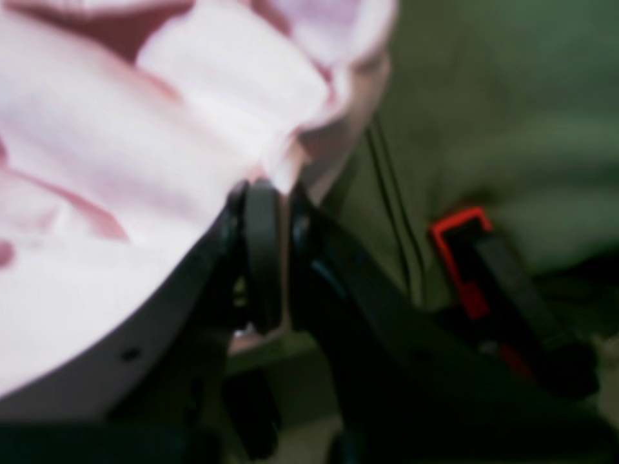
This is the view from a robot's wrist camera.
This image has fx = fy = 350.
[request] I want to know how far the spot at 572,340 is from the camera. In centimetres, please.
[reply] 15.8 cm.
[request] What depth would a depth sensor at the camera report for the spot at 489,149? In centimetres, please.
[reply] 19.1 cm.
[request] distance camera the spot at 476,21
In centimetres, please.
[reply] 18.7 cm.
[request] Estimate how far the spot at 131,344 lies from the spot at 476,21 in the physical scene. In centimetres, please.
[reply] 21.5 cm.
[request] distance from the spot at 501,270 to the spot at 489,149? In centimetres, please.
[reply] 6.4 cm.
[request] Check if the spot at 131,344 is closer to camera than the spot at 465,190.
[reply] Yes.
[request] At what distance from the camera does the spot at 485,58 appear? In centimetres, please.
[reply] 18.9 cm.
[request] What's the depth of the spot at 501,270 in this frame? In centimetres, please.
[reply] 17.1 cm.
